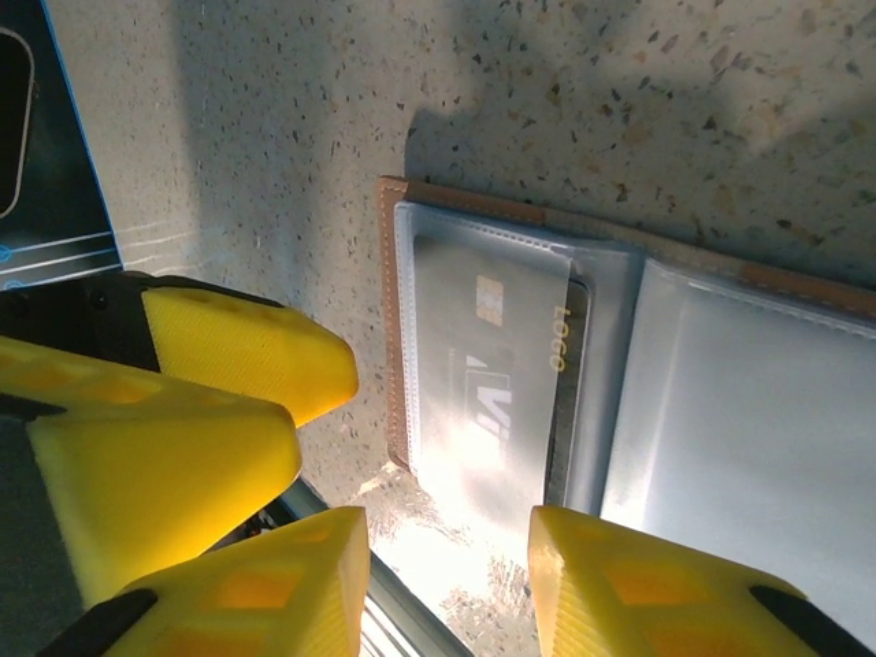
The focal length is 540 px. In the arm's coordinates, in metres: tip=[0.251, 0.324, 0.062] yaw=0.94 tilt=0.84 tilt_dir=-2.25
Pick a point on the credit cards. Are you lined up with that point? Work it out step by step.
Credit cards: pixel (493, 370)
Where the gripper would land if lowered straight down: (587, 437)
Gap right in the picture ~ -0.028 m
Gap up in the picture ~ 0.007 m
Picture right, in the arm's axes = (cos(yaw), sin(yaw)) = (cos(0.94), sin(0.94)) = (0.590, 0.808)
Picture up, in the arm's axes = (-sin(yaw), cos(yaw)) = (-0.808, 0.590)
Move = gap right * picture right + gap up * picture up = -0.028 * (0.590, 0.808) + 0.007 * (-0.808, 0.590) = (-0.022, -0.018) m
New position = tip + move = (0.251, 0.324) + (-0.022, -0.018) = (0.229, 0.306) m
Distance to move = sqrt((-0.022)**2 + (-0.018)**2) = 0.028 m
Lined up (within 0.02 m)? 0.028 >= 0.02, so no
